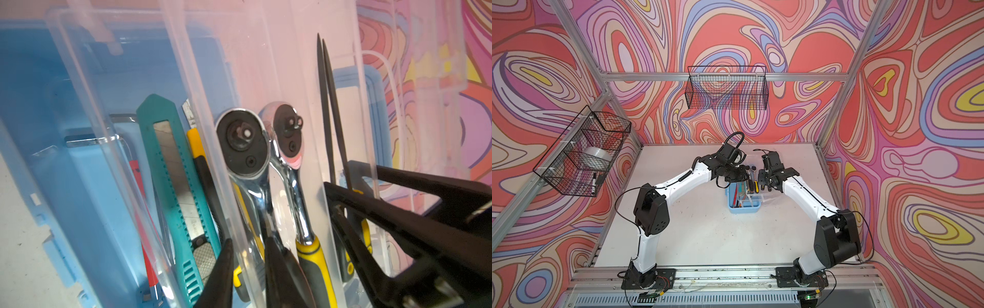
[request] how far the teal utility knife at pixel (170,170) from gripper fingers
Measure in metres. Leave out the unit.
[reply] 0.065
